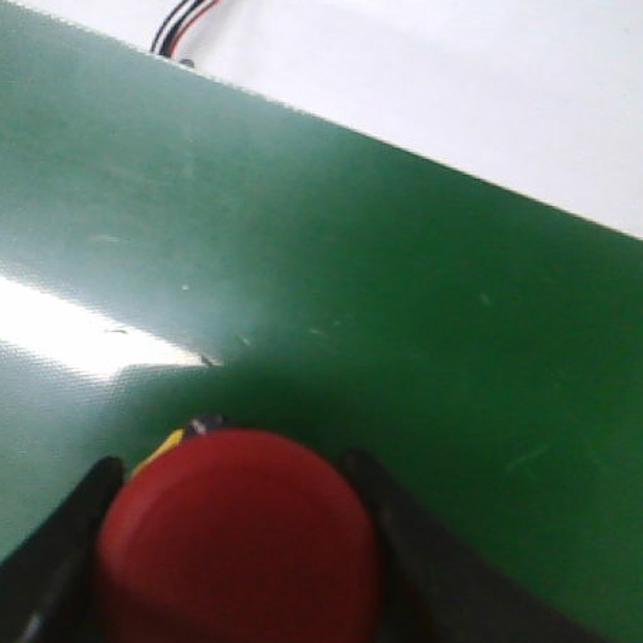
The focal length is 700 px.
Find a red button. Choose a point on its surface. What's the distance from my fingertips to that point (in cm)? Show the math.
Where the fingertips would meet: pixel (246, 510), depth ≈ 11.7 cm
Red button: pixel (237, 548), depth ≈ 8.3 cm
Forward = object depth − fingertip depth = 8.3 − 11.7 = -3.4 cm
Right of the fingertips ≈ -0.2 cm
Down from the fingertips ≈ -0.5 cm
Straight-line distance = √(forward² + right² + down²) = √((-3.4)² + (-0.2)² + (-0.5)²) = 3.4 cm
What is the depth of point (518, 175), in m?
0.254
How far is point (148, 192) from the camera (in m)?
0.172
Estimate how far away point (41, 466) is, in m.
0.164
